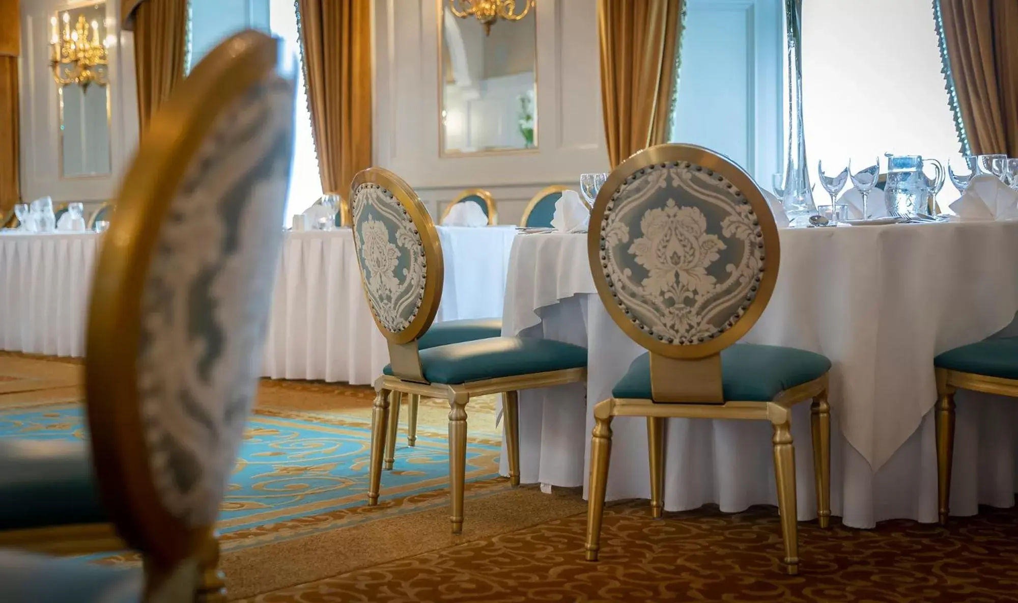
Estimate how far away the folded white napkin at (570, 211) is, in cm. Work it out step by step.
Endpoints: (570, 189), (570, 232)
Actual size ≈ 13.7 cm
Apparent size = 232 - 189 = 43 px
Focal length ≈ 1040 px
Depth = focal length · actual size / apparent size = 1040 · 13.7 / 43 = 331.3 cm
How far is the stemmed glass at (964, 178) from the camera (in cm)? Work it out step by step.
Endpoints: (962, 155), (962, 193)
Actual size ≈ 11.3 cm
Apparent size = 193 - 155 = 38 px
Depth = focal length · actual size / apparent size = 1040 · 11.3 / 38 = 309.3 cm
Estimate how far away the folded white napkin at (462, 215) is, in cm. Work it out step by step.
Endpoints: (442, 220), (488, 221)
Actual size ≈ 25.7 cm
Apparent size = √((488 - 442)² + (221 - 220)²) = 46 px
Depth = focal length · actual size / apparent size = 1040 · 25.7 / 46 = 581.0 cm
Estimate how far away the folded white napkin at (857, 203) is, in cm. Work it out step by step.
Endpoints: (837, 203), (885, 202)
Actual size ≈ 15.0 cm
Apparent size = √((885 - 837)² + (203 - 202)²) = 48 px
Depth = focal length · actual size / apparent size = 1040 · 15.0 / 48 = 325.0 cm
